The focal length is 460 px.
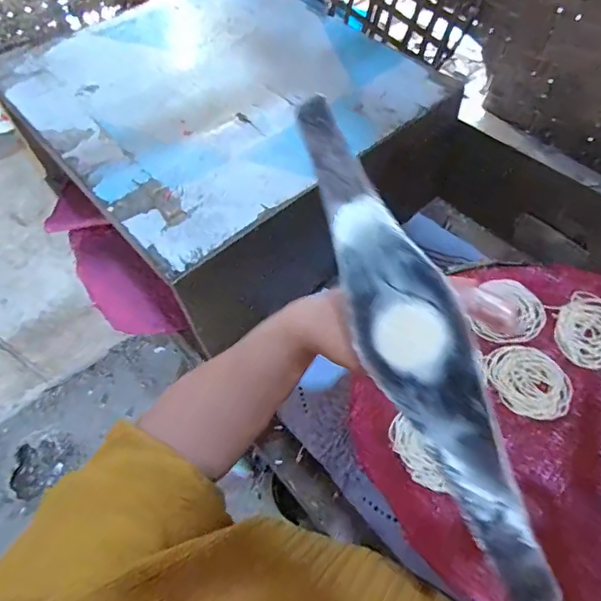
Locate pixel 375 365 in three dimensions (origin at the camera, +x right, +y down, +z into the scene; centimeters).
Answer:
(4.4, 3.7, 26.7)

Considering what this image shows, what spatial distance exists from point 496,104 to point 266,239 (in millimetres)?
562

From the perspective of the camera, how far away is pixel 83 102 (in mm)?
702

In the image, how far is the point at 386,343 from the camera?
0.262 m

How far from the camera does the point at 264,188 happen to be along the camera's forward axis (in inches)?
22.53

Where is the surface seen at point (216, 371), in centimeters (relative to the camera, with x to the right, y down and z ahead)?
(-6.4, 5.3, 36.2)

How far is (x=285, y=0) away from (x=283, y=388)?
2.620ft

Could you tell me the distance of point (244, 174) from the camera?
589 millimetres

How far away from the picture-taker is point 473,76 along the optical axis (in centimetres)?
92.5

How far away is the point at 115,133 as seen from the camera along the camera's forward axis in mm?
660

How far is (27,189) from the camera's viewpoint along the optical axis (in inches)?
40.58

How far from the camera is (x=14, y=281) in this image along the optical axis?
3.904ft

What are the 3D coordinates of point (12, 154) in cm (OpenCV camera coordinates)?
(-59.8, -30.8, 97.0)

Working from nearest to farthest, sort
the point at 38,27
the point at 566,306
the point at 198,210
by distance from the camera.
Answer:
the point at 566,306 → the point at 198,210 → the point at 38,27

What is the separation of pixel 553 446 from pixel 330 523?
300 mm

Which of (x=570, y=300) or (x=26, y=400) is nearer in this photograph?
(x=570, y=300)

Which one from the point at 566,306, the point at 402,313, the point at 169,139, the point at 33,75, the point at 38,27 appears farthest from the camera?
the point at 38,27

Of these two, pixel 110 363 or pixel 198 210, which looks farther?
pixel 110 363

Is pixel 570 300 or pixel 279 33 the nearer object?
pixel 570 300

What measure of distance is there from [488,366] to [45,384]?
1.450 meters

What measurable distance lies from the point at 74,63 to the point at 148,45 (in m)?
0.126

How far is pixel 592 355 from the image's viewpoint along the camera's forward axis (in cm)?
46.4

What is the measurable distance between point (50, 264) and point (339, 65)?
0.917 m
